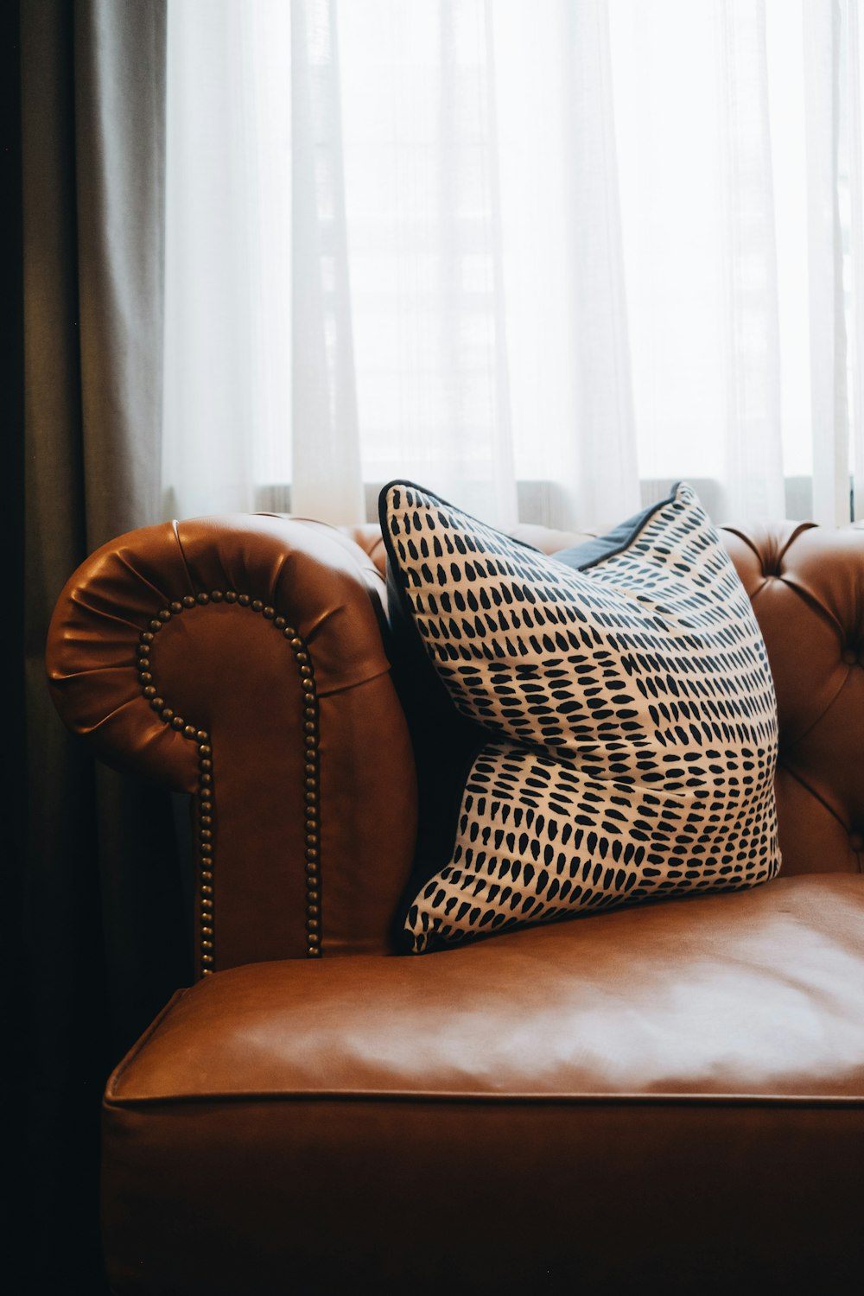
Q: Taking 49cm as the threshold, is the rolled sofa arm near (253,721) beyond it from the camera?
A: yes
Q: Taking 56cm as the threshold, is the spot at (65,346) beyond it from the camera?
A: yes
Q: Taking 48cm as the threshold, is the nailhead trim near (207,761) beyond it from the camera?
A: yes
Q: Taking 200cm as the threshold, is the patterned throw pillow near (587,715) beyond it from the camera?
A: no
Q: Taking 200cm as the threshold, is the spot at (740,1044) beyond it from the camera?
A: no
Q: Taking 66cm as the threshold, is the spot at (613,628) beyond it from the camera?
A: yes
